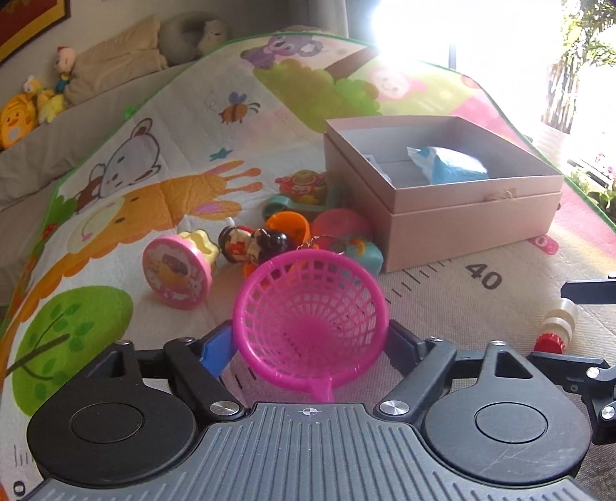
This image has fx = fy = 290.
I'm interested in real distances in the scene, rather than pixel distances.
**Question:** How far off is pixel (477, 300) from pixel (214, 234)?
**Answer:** 23 cm

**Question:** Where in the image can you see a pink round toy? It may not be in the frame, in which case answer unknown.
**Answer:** (177, 269)

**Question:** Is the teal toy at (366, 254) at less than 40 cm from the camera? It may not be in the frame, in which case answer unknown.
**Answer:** yes

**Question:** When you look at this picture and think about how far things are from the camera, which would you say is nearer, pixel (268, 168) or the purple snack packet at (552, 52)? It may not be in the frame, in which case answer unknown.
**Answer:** unknown

